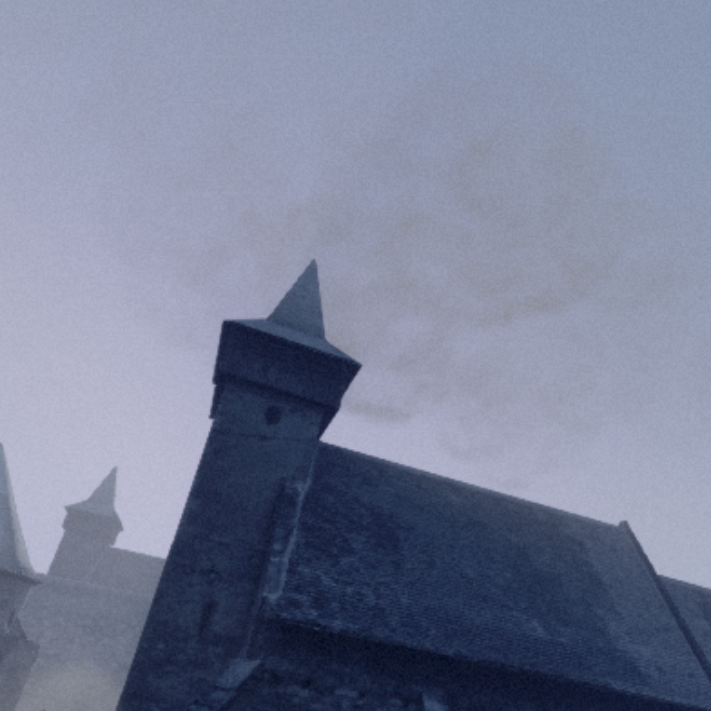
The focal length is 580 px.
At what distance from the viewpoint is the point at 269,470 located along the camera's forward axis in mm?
16869

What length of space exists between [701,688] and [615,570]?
444cm

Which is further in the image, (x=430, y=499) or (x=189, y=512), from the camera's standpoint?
(x=430, y=499)

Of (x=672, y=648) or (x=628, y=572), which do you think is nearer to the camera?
(x=672, y=648)

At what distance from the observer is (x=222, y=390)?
18.8 meters

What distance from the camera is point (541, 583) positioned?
1655 cm

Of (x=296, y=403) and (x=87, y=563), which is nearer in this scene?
(x=296, y=403)

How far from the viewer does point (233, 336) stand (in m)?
18.4

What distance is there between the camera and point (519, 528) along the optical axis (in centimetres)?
1876

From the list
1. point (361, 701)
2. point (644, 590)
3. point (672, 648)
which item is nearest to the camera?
point (361, 701)

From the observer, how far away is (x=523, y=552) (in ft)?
57.9

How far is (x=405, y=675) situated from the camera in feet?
41.8

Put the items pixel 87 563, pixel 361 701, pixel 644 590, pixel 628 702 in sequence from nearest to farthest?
pixel 361 701 → pixel 628 702 → pixel 644 590 → pixel 87 563

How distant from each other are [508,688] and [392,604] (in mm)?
3582

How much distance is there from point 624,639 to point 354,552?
8480 mm

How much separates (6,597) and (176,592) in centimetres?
952

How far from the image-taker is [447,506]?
1855 cm

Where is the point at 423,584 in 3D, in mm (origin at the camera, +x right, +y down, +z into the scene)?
(1855, 6275, 14874)

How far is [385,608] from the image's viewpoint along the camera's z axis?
13686 millimetres

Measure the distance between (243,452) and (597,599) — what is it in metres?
11.8

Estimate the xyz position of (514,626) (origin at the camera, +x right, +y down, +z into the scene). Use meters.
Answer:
(4.31, 7.38, 14.50)

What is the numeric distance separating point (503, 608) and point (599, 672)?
2957 mm

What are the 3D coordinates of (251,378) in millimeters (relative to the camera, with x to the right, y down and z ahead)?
(-3082, 836, 17900)
